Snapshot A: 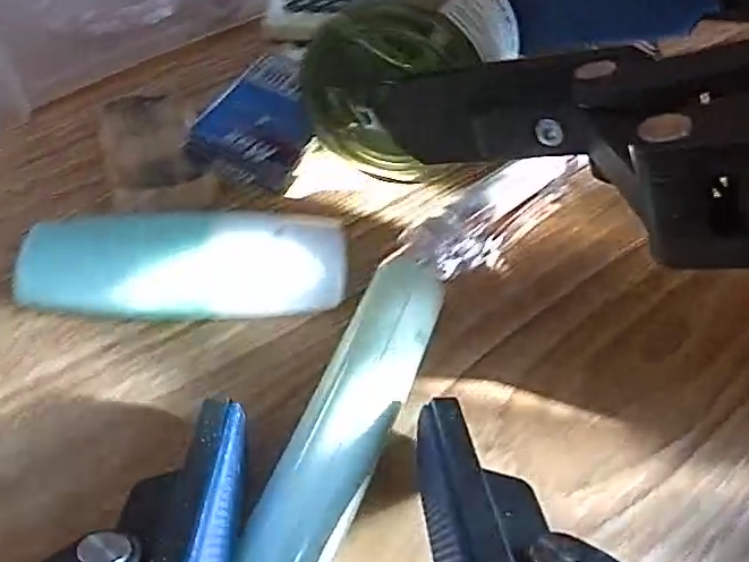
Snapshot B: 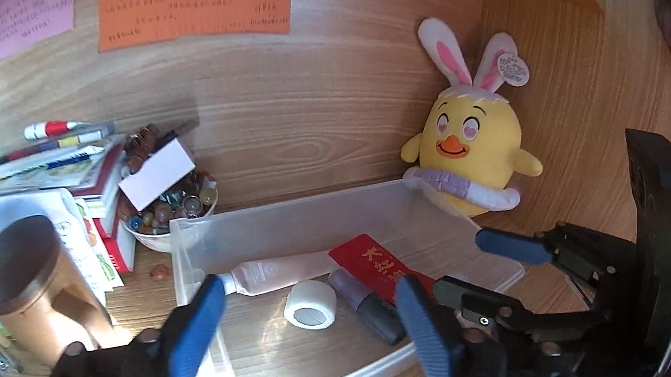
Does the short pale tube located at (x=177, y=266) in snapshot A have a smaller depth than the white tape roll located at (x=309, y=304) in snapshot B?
yep
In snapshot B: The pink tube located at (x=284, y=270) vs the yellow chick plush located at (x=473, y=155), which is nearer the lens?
pink tube
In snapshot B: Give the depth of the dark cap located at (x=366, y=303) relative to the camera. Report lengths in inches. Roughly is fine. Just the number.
9
